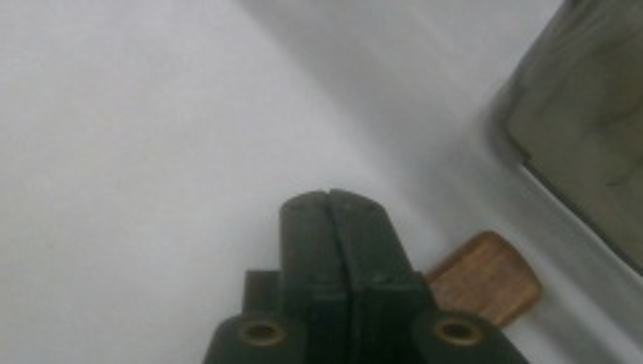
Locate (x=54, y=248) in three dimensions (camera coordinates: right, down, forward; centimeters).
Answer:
(-5.4, 1.4, 11.3)

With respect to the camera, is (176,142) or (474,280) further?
(176,142)

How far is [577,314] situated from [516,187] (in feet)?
0.090

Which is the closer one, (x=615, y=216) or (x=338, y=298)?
(x=338, y=298)

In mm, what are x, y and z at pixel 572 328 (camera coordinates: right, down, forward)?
(48, 28, 115)

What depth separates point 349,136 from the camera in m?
0.125

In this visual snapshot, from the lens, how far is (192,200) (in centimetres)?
11.8

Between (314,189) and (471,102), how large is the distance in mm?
40

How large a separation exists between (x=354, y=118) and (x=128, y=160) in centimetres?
4.9

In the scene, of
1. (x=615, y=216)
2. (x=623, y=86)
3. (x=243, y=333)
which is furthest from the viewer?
(x=615, y=216)

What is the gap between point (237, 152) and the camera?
122mm

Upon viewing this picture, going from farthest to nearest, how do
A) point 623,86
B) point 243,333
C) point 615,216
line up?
point 615,216 → point 623,86 → point 243,333

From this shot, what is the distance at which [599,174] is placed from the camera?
10.6 centimetres

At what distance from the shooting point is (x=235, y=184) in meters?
0.120

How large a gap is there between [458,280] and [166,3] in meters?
0.090

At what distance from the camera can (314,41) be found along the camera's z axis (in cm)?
13.2

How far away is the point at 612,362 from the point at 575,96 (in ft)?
0.171

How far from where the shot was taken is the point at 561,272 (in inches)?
4.64

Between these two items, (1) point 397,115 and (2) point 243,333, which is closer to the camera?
(2) point 243,333

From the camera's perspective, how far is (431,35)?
0.439 ft

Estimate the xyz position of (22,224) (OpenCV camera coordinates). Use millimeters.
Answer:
(-62, 9, 114)

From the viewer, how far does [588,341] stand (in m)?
0.114

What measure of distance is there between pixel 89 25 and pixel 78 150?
3.1 centimetres
